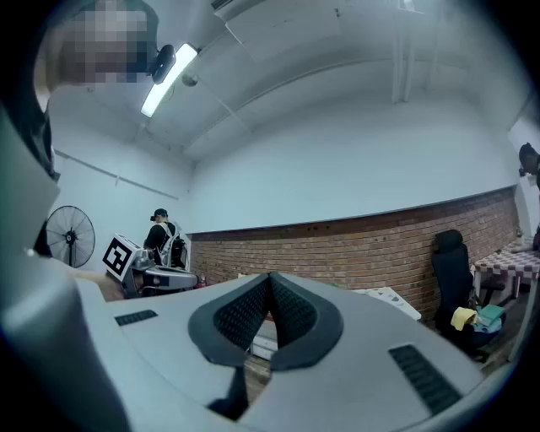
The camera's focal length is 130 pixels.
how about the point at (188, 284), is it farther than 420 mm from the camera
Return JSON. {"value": false}
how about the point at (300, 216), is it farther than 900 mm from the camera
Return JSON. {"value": true}
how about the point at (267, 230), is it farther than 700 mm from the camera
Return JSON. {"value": true}
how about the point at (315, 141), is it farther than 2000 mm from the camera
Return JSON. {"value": false}
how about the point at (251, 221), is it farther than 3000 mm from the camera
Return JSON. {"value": false}
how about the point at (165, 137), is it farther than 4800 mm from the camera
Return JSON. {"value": false}
